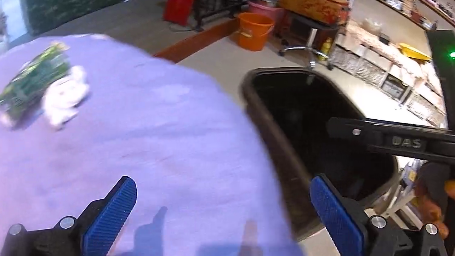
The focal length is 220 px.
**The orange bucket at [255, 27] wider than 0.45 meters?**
nope

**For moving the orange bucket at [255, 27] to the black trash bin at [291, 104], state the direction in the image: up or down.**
down

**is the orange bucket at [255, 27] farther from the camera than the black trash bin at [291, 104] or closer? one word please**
farther

